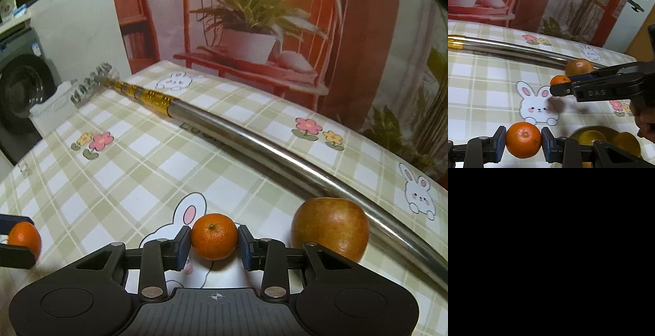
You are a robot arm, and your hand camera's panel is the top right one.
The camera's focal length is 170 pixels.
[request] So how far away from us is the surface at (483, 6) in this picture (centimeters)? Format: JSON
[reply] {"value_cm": 51.2}
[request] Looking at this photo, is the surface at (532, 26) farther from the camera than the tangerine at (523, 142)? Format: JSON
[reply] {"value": true}
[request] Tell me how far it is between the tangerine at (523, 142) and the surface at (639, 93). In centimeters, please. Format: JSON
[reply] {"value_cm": 12.0}
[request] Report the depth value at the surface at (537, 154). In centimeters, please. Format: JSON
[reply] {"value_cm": 21.2}
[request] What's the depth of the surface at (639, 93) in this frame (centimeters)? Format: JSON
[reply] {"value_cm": 15.6}
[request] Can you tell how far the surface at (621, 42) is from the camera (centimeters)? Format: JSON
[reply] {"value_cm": 111.4}
